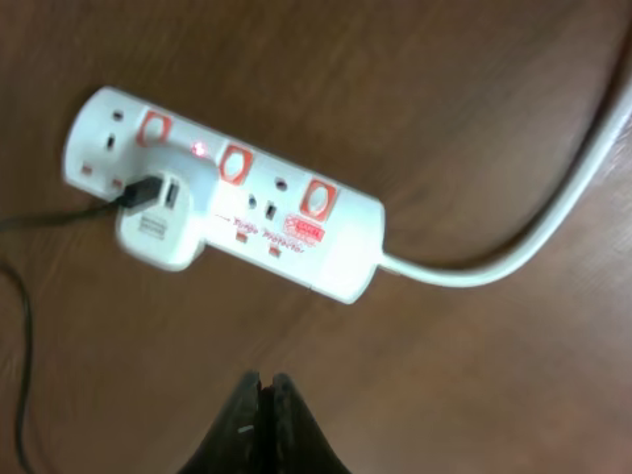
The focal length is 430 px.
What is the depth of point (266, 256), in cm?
26.5
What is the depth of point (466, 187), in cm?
25.8
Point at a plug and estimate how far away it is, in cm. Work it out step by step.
Position in the image: (161, 232)
Edges: (151, 263), (188, 151)
Span in the image = sqrt((188 - 151)^2 + (263 - 151)^2) = 118 px
Physical span: about 6.8 cm
Distance from the camera = focal length * physical span / span in the image = 430 * 6.8 / 118 = 24.8 cm
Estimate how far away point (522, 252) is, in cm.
25.9
